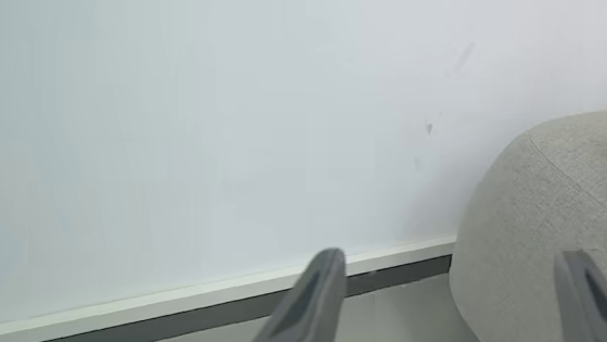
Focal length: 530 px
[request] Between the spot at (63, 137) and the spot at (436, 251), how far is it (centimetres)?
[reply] Approximately 45.8 cm.
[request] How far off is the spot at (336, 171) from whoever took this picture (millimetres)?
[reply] Approximately 625 mm.
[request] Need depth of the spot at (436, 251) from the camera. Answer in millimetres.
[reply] Approximately 727 mm.
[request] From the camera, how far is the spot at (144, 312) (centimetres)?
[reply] Approximately 62.7 cm.
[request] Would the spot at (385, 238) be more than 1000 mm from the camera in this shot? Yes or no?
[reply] No.
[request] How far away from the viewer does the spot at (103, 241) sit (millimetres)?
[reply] Approximately 585 mm.
